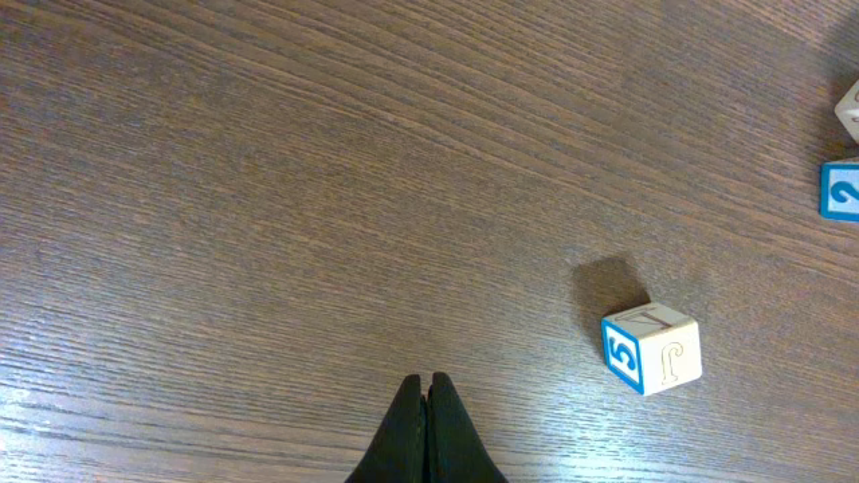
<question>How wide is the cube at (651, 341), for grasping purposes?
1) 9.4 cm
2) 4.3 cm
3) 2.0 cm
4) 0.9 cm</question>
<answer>2)</answer>
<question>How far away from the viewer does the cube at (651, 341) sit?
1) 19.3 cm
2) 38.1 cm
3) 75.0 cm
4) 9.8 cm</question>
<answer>1)</answer>
